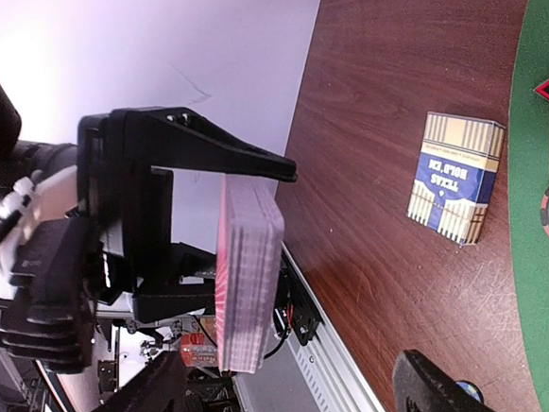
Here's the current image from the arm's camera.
Does the gap between the lens and the spot at pixel [157, 87] exceed 0.3 m? Write 1 for yes and 0 for no.
1
What distance separates the spot at pixel [67, 56] from the camera? I need it in metres. Digits only.
0.426
Estimate how far the spot at pixel [334, 219] lies from the spot at pixel [319, 298] in the physical scene. I need it in metres. Digits only.
0.115
What's the camera's distance to the spot at pixel [334, 219]? I need it in metres. Digits only.
0.408
I need the actual distance from the spot at pixel [75, 282] to the spot at pixel [157, 87], not the on-screen one. I need it in metres. Digits only.
0.507
